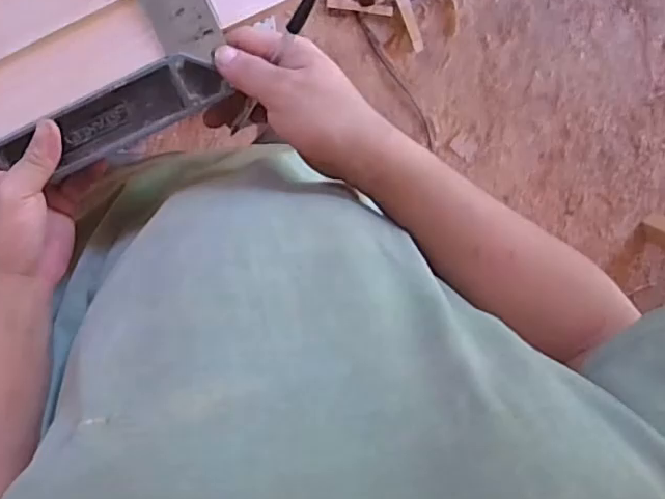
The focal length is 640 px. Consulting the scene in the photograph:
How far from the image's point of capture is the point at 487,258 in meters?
0.42

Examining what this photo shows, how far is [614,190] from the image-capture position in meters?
1.71

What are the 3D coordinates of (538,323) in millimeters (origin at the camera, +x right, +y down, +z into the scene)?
(139, 52, 410)

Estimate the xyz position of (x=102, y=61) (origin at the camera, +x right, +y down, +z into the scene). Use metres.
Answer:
(-0.160, -0.131, 0.413)

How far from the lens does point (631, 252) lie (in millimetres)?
1800

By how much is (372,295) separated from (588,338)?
173 mm

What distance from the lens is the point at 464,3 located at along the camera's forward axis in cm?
138.4

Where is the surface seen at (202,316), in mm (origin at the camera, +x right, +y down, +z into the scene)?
(-65, 35, 322)

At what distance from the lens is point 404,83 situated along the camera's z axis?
4.721 ft

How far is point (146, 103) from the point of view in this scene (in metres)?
0.43

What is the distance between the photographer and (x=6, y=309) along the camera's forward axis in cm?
39.6

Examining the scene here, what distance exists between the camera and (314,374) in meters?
0.28

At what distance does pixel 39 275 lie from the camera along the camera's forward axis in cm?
41.6

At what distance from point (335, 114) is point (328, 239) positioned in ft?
0.28
